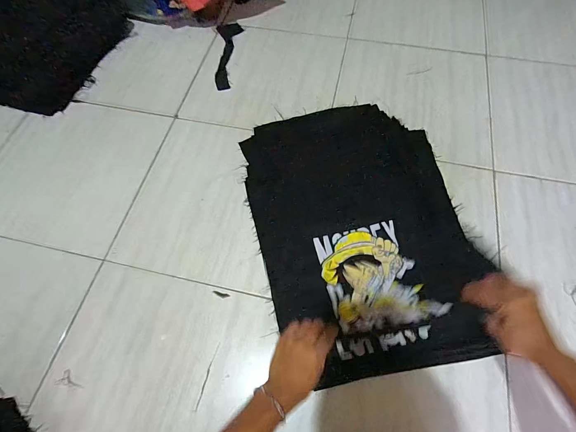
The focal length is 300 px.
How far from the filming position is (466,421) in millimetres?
510

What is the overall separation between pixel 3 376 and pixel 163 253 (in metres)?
0.340

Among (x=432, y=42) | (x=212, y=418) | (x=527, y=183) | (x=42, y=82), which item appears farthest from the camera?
(x=432, y=42)

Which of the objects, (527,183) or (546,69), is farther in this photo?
(546,69)

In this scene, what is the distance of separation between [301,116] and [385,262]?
1.425 ft

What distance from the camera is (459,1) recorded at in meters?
0.959

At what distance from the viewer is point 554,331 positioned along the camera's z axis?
57.0 centimetres

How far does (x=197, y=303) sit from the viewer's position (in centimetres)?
60.0

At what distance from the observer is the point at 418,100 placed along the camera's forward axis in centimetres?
81.6

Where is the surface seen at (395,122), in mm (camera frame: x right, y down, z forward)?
(271, -235, 758)

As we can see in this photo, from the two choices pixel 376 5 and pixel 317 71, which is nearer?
pixel 317 71

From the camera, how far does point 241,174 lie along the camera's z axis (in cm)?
71.6

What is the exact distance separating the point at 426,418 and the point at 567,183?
61.4 cm

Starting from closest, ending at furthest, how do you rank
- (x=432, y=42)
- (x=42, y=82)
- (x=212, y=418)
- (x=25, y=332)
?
1. (x=212, y=418)
2. (x=25, y=332)
3. (x=42, y=82)
4. (x=432, y=42)

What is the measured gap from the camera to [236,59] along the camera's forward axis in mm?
891

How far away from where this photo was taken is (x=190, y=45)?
36.82 inches

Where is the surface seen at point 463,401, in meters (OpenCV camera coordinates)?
(0.302, 0.321, 0.520)

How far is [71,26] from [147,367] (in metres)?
0.907

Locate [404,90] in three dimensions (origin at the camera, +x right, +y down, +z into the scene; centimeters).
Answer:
(32.1, -34.7, 83.2)

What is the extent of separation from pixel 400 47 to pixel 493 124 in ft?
1.189

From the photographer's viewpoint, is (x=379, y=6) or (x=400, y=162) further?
(x=379, y=6)

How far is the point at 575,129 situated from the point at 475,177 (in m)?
0.326

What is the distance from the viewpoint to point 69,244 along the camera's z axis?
0.660 metres
